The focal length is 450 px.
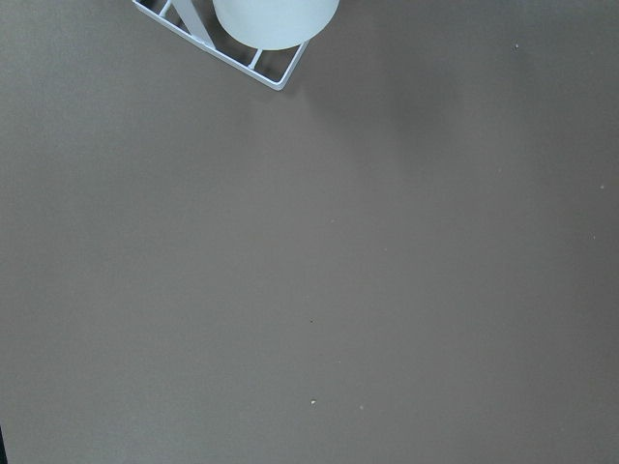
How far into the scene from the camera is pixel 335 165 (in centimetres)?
34.5

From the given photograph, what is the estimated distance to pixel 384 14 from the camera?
344 millimetres

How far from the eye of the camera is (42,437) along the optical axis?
344mm

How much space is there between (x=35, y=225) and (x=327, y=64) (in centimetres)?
25.5

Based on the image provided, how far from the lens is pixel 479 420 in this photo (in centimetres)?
34.7

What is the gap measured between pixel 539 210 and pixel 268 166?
0.692 feet

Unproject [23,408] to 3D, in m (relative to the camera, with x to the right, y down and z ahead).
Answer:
(-0.220, 0.134, 0.344)

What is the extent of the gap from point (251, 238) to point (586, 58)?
29.3 centimetres

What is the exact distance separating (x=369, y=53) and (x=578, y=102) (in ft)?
0.54

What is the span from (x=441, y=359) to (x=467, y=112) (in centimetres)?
19.1

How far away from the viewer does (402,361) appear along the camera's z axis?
346mm

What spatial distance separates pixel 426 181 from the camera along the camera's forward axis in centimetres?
34.6

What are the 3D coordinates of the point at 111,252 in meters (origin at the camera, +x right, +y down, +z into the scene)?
(-0.151, 0.014, 0.344)

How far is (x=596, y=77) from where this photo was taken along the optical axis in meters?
0.35

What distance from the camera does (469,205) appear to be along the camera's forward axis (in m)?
0.35

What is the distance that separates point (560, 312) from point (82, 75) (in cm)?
40.9

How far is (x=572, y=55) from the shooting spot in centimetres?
34.6

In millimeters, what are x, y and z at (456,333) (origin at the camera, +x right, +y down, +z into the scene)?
(112, 76, 347)
